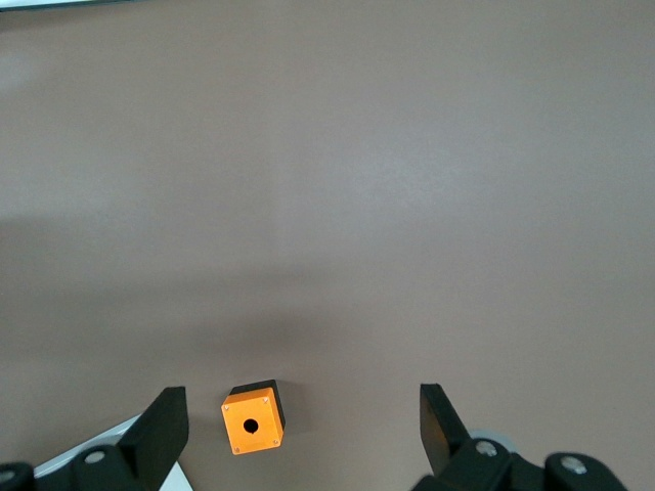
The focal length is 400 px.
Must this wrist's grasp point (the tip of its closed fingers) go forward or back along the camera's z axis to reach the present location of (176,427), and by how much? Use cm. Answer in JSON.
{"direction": "back", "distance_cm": 2.4}

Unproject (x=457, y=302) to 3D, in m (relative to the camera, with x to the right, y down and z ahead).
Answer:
(0.198, 0.085, 0.611)

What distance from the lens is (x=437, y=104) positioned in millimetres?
588

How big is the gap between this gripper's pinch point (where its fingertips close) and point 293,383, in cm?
49.2

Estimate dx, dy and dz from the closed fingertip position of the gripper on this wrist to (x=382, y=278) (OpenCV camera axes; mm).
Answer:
(91, -11, 447)

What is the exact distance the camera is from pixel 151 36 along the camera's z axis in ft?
1.94

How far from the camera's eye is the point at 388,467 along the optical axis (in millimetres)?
636

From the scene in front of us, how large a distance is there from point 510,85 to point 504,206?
17.9 centimetres

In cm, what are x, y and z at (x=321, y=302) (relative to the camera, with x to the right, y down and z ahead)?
(-1.3, 8.6, 61.6)

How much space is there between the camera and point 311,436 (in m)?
0.63

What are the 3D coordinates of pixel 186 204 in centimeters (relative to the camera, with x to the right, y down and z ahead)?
(-22.1, -6.6, 60.9)

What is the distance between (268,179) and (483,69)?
0.36 meters

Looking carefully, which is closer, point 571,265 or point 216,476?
point 571,265

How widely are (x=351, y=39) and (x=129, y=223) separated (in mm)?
439

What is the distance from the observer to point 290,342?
2.043ft

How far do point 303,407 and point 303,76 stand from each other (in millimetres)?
514

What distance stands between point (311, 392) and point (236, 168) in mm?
370

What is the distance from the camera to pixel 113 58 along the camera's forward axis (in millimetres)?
594

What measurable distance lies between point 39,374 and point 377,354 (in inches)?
21.50

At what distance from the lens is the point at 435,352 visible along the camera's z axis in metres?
0.62

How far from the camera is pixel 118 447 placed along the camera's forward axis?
0.11m

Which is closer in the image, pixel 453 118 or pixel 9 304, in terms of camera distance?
pixel 453 118

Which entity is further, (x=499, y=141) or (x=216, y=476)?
(x=216, y=476)

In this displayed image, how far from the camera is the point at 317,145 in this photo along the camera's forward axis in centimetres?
59.8

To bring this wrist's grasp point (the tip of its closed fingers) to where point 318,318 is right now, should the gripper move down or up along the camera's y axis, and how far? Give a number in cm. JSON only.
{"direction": "down", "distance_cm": 5.2}
